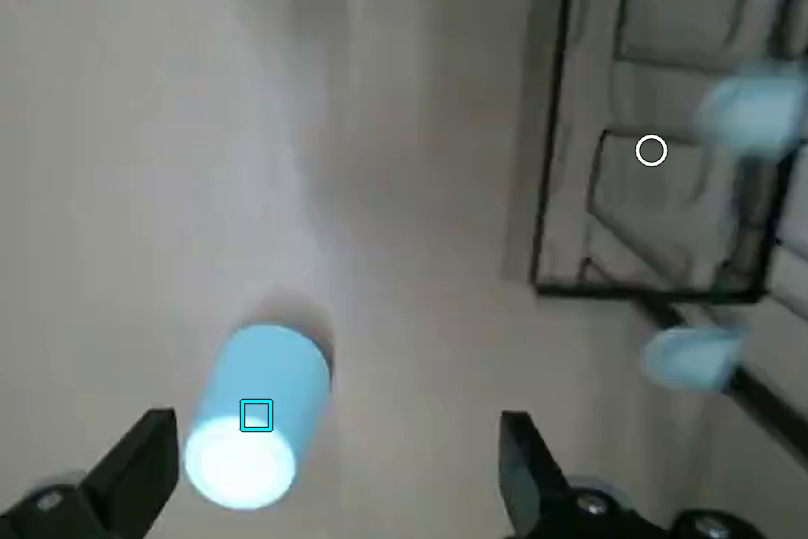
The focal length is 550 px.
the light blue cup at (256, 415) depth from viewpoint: 273 millimetres.
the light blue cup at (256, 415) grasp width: 63 millimetres.
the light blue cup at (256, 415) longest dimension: 105 millimetres.
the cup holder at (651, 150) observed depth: 300 millimetres.
